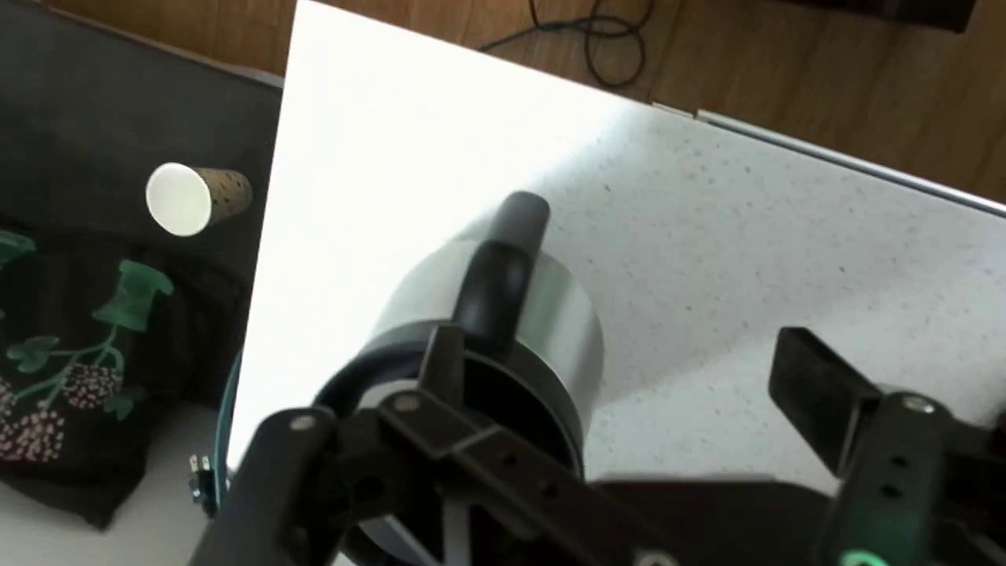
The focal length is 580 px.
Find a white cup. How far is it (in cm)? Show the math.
Pixel: (197, 195)
Opposite edges: (193, 234), (202, 168)
Size in pixels = sqrt((202 - 193)^2 + (234 - 168)^2) = 67 px
Actual size ≈ 8.5 cm
Distance from the camera = focal length * actual size / size in pixels = 580 * 8.5 / 67 = 73.6 cm
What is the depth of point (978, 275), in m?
0.368
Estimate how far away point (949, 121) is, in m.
1.146
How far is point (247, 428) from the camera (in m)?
0.483
